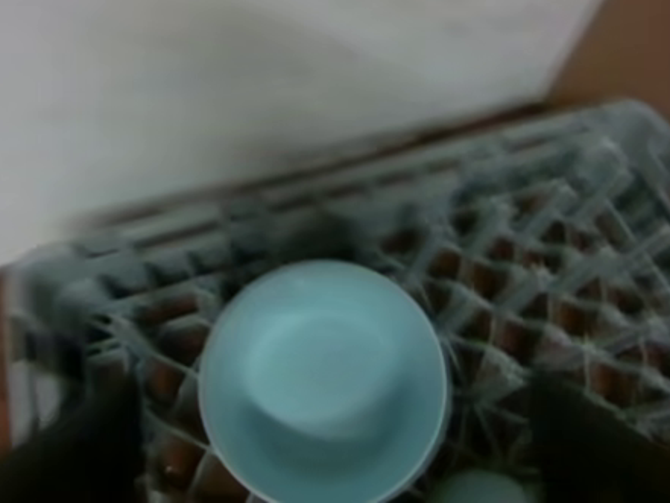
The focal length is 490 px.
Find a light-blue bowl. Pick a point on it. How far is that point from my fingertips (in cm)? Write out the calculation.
Where the fingertips would meet: pixel (322, 408), depth ≈ 9.5 cm
Light-blue bowl: pixel (325, 383), depth ≈ 26.8 cm
Forward = object depth - fingertip depth = 26.8 - 9.5 = 17.3 cm
Right of the fingertips ≈ 0.1 cm
Down from the fingertips ≈ 5.0 cm
Straight-line distance = √(forward² + right² + down²) = √(17.3² + 0.1² + 5.0²) = 18.0 cm
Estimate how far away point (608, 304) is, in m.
0.397
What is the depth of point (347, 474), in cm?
24.1
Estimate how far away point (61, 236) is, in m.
0.398
